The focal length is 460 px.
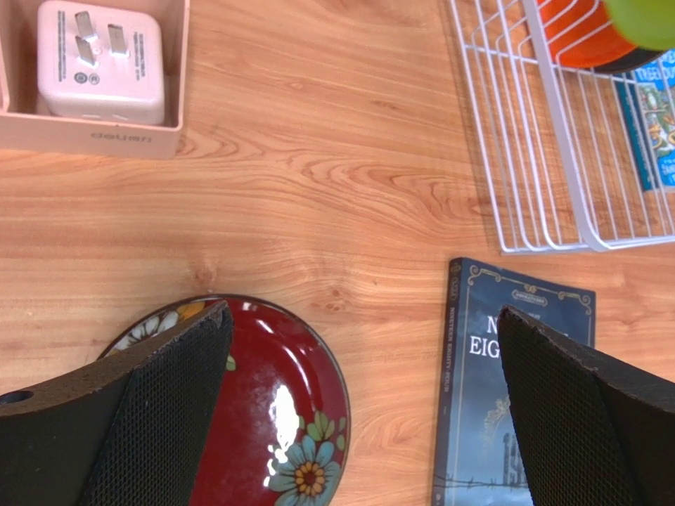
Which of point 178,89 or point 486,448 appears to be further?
point 486,448

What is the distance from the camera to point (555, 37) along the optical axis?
1.449 feet

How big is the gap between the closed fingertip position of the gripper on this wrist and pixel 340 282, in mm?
188

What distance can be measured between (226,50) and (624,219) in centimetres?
45.0

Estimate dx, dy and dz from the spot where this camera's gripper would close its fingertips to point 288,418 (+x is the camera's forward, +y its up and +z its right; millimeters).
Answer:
(141, -85, -39)

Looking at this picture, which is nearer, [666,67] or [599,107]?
[599,107]

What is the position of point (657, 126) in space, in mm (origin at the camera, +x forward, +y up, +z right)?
(528, 154, 389)

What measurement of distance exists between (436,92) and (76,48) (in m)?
0.292

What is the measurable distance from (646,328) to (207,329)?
51.1cm

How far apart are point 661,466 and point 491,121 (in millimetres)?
422

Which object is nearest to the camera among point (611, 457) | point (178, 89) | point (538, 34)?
point (611, 457)

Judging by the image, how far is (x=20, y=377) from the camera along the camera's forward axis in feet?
0.819

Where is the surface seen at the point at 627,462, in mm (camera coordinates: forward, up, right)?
(71, -34, 47)

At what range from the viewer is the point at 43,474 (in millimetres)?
65

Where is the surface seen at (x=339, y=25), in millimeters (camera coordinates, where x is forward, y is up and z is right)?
(390, 194, 2)

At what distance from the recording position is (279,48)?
0.361 meters

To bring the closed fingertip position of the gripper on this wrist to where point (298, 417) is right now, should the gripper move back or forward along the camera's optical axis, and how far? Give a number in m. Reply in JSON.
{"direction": "forward", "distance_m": 0.143}

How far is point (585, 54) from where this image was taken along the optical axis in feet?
1.494

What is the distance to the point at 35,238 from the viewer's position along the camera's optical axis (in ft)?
0.876

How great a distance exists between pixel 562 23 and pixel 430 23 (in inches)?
5.41

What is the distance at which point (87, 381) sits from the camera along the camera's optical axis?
86 mm

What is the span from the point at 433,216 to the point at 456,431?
0.173 m

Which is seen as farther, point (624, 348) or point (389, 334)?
point (624, 348)

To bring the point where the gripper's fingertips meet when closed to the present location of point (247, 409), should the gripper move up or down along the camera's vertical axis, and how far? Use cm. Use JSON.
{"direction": "down", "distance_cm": 7.6}

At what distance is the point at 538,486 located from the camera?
4.29 inches

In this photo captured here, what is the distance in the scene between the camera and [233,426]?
10.99 inches

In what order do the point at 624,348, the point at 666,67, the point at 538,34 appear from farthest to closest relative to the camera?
the point at 666,67 > the point at 624,348 > the point at 538,34
